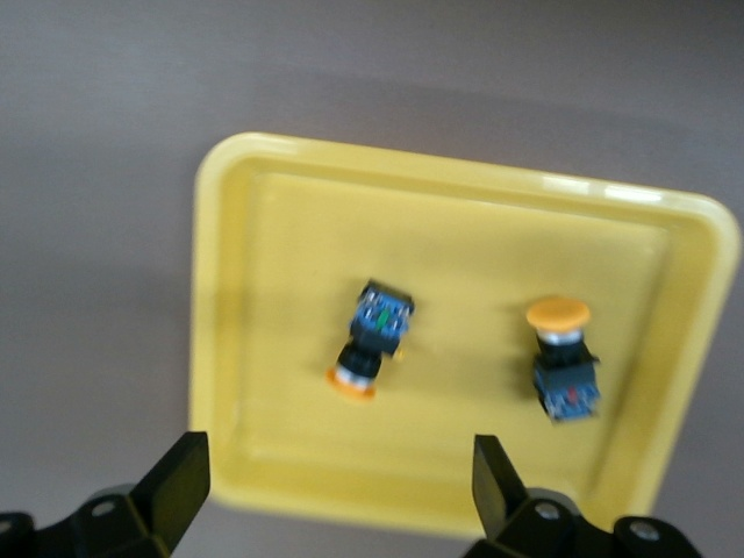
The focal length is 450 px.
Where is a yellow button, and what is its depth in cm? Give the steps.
Pixel: (559, 314)
Edges: (527, 315), (589, 315)
Apparent span = 589 − 527 = 62 px
True span ≈ 3.8 cm
Depth = focal length × true span / apparent span = 450 × 3.8 / 62 = 27.6 cm
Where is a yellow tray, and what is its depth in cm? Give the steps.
Pixel: (303, 220)
Edges: (192, 311), (696, 380)
Apparent span = √((696 − 192)² + (380 − 311)²) = 509 px
True span ≈ 33.5 cm
Depth = focal length × true span / apparent span = 450 × 33.5 / 509 = 29.6 cm
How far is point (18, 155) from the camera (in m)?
0.295
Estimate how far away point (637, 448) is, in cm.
32.0
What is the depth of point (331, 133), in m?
0.287
